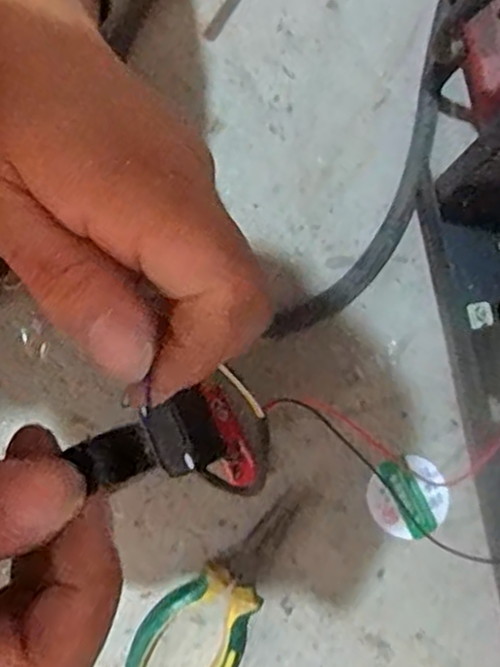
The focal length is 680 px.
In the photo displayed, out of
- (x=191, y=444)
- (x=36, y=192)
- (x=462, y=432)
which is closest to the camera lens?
(x=36, y=192)

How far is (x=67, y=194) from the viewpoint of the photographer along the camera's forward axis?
0.178m

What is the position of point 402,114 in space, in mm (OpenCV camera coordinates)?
(114, -165, 506)

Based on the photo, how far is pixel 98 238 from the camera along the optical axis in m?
0.181

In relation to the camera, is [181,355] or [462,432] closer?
[181,355]

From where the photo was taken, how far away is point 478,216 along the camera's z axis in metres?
0.469

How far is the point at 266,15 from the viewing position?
499 mm

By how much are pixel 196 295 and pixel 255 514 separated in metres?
0.319

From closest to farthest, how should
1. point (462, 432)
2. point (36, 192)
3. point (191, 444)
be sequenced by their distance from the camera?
point (36, 192) < point (191, 444) < point (462, 432)

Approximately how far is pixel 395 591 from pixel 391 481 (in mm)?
70

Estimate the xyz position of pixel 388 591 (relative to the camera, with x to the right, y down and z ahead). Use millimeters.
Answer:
(90, 168, 464)

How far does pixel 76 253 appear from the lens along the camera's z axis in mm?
185

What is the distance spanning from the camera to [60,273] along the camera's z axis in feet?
0.602

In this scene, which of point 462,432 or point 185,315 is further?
point 462,432

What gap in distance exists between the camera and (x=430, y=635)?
0.462 meters

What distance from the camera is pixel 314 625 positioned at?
1.511 ft

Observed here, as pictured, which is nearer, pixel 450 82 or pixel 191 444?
pixel 191 444

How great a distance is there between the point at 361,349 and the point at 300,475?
0.097 m

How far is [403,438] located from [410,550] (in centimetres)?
7.2

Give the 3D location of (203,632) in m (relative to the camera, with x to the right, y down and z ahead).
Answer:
(-0.031, 0.195, 0.457)

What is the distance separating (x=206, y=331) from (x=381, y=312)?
322 mm
